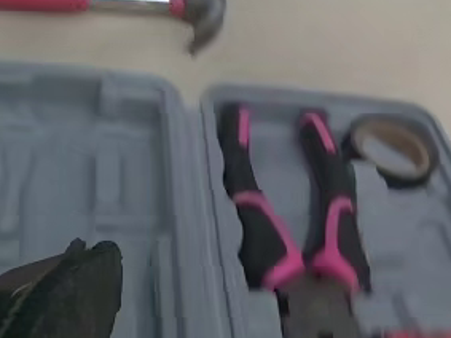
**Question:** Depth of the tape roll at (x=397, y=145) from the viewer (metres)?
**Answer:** Maybe 0.310 metres.

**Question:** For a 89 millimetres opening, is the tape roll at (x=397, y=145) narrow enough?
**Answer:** yes

